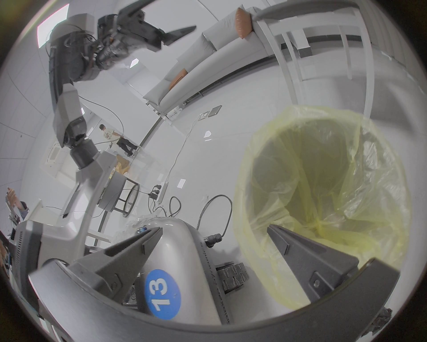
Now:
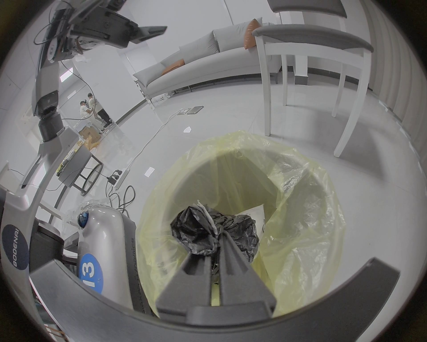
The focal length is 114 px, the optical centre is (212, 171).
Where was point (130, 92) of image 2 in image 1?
[144, 115]
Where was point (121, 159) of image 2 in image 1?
[153, 177]
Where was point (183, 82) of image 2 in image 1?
[193, 90]
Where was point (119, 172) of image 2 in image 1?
[159, 187]
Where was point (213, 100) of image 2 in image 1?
[228, 97]
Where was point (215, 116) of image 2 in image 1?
[237, 111]
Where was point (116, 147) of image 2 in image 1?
[147, 166]
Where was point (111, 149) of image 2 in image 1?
[142, 169]
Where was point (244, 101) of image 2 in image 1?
[259, 88]
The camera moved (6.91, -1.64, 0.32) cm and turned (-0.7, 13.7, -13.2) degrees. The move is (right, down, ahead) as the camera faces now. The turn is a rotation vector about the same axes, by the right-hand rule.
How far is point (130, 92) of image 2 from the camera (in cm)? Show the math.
Match in image 1: (144, 115)
Lens distortion: too large to triangulate
Depth ≈ 241.5 cm
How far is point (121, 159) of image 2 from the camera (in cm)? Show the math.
Match in image 1: (153, 177)
Lens distortion: too large to triangulate
Depth ≈ 92.1 cm
